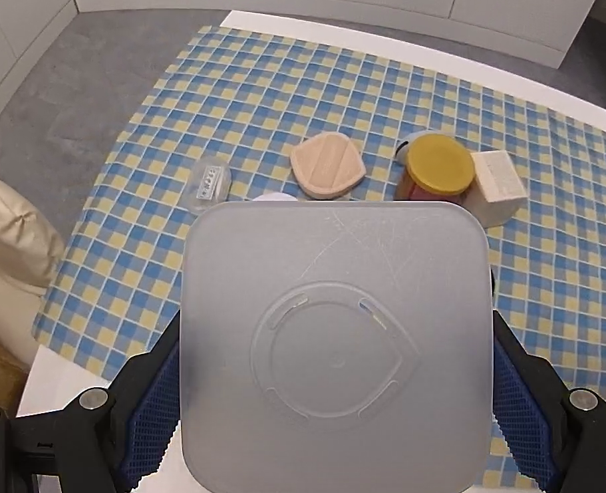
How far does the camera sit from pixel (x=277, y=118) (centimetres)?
40 cm.
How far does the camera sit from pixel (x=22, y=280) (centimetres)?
35 cm.
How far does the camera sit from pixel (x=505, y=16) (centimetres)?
100 cm.
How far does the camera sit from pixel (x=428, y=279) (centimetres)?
10 cm.
